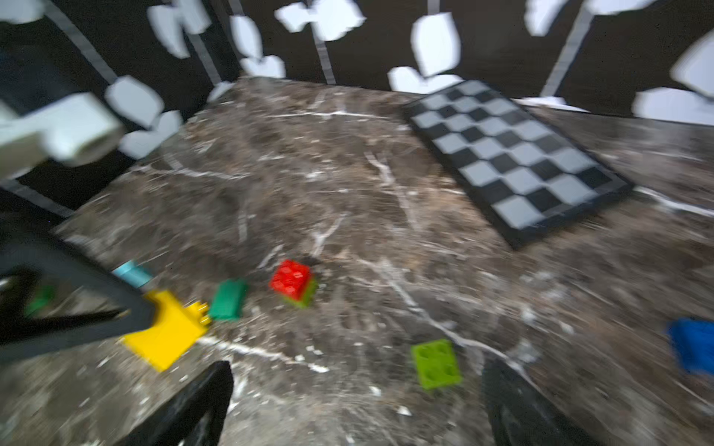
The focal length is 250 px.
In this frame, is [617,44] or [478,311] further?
[617,44]

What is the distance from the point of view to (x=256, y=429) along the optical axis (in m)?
0.228

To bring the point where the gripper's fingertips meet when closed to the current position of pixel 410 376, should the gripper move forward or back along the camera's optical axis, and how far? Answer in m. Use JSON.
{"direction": "forward", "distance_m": 0.136}

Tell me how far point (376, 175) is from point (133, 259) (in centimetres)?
37.6

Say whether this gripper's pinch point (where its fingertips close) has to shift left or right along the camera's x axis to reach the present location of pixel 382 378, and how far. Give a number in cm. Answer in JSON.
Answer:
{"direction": "right", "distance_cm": 2.7}

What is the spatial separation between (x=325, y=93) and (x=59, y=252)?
50.9 cm

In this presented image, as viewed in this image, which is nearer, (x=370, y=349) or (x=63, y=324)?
(x=63, y=324)

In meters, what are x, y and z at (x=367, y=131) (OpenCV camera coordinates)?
(0.026, -0.159, 0.444)

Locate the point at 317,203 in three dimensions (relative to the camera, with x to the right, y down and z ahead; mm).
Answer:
(-52, -33, 368)

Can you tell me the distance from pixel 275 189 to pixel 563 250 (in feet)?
1.253

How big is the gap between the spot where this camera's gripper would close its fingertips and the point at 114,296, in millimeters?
148

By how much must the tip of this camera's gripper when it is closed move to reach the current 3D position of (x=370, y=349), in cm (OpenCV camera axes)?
(1.6, 6.2, 15.4)

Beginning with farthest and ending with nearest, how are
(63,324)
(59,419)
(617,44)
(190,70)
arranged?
(190,70), (617,44), (59,419), (63,324)

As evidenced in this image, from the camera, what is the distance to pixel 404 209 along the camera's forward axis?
1.105 ft

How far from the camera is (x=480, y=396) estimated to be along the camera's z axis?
0.214m

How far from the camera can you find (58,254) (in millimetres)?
128

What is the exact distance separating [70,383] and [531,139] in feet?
2.010

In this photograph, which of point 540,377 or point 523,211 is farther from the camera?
point 523,211

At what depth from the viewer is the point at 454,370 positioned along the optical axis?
209 millimetres

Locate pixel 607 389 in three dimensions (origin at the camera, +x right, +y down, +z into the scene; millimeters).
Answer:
(207, 122, 204)

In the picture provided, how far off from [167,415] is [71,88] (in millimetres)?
162

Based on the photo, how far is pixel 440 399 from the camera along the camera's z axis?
0.218 metres

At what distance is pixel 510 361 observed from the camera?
22.4 centimetres

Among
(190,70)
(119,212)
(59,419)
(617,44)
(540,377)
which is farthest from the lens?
(190,70)

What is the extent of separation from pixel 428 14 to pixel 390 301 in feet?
1.451

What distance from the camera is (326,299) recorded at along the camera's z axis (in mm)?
286

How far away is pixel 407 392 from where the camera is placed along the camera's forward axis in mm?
225
